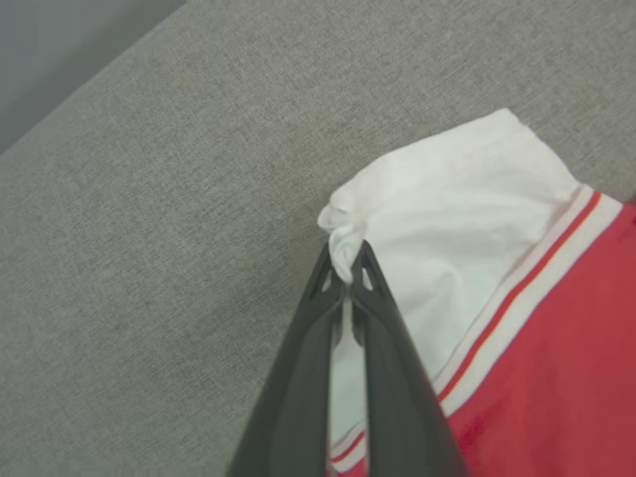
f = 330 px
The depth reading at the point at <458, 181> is 12.4 cm.
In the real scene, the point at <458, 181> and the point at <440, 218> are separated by 1.6 cm, point to point.
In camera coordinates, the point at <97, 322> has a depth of 13.7 cm.
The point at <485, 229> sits 12.6 cm from the camera.
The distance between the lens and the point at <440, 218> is 12.5 cm.
